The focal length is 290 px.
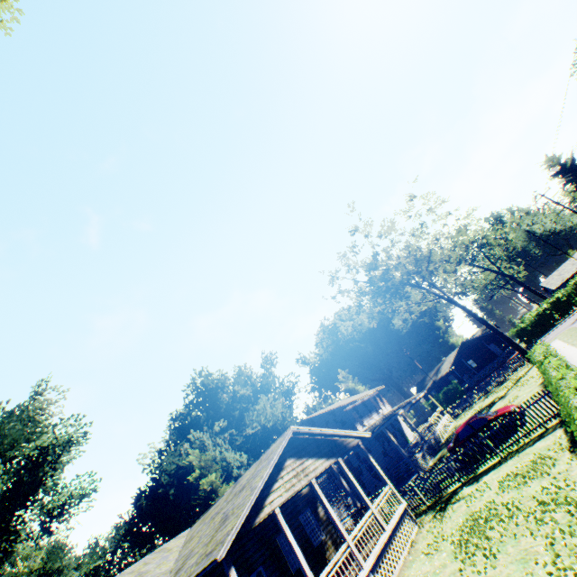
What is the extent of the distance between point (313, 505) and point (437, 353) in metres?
73.3

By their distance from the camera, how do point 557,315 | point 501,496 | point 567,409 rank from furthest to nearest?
point 557,315 → point 501,496 → point 567,409

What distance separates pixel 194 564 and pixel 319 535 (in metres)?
11.2

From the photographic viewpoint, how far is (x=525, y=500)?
9641mm

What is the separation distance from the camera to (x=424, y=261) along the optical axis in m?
32.6

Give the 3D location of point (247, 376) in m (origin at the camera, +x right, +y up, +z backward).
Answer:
(-7.83, -16.78, -55.06)

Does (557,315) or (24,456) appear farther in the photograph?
(557,315)

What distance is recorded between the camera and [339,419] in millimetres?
31938

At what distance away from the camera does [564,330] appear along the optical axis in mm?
32688

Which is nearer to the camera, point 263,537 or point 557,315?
point 263,537

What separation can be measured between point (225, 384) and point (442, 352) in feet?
198

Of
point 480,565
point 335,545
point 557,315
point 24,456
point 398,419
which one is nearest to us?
point 480,565

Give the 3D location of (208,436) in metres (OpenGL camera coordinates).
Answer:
(-11.31, -21.03, -40.91)

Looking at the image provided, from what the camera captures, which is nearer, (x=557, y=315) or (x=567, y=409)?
(x=567, y=409)

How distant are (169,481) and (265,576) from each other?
3328 centimetres

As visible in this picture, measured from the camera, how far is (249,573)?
12.1 meters

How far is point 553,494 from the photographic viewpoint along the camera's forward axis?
8.86m

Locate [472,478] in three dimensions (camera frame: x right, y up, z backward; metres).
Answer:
(9.40, -9.68, -14.71)

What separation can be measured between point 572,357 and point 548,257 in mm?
80007

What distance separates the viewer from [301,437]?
14.4 meters

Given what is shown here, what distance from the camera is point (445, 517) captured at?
1298 centimetres

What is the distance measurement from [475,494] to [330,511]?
6.61 metres

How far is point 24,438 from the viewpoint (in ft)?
107
